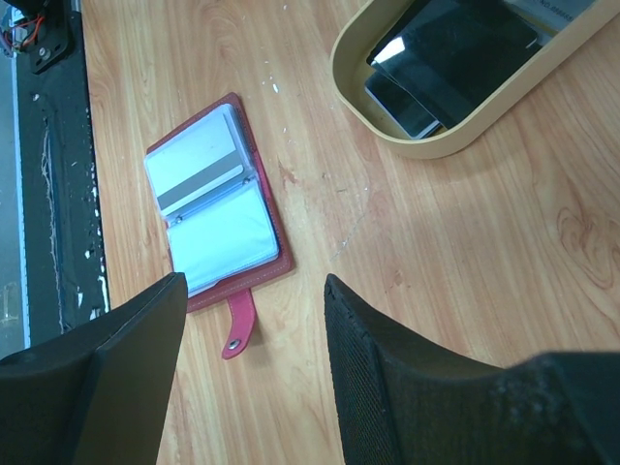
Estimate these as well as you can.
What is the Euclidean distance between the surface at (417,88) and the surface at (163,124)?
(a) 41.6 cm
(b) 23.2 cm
b
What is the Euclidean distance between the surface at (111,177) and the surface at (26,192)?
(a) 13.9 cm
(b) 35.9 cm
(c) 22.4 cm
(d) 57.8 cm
a
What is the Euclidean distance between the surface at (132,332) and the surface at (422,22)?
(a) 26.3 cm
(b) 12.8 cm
a
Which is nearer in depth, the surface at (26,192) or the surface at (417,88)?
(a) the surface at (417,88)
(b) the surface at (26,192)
a
